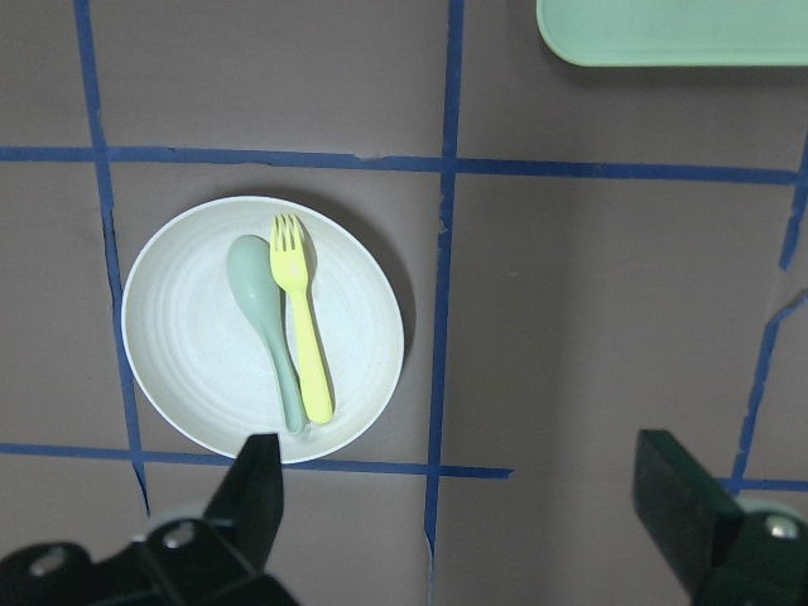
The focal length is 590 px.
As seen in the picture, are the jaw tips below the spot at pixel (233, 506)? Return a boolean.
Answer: false
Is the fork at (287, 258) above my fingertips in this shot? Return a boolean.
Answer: true
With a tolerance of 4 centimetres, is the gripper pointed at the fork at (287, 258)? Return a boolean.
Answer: false
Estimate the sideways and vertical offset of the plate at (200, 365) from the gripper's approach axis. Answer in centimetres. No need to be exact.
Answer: left by 18 centimetres; down by 7 centimetres
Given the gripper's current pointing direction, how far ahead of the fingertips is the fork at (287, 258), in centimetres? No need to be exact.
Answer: 25 centimetres
